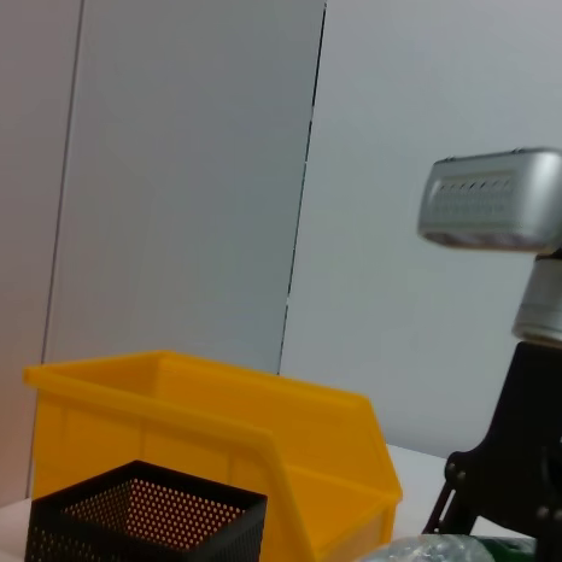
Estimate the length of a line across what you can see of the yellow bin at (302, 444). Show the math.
True span: about 24.0 cm
Opposite edges: (37, 413), (400, 499)
Span in the image = sqrt((400 - 37)^2 + (499 - 413)^2) = 373 px
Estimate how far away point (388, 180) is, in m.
0.890
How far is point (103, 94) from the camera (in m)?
0.579
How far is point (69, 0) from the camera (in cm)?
53.6
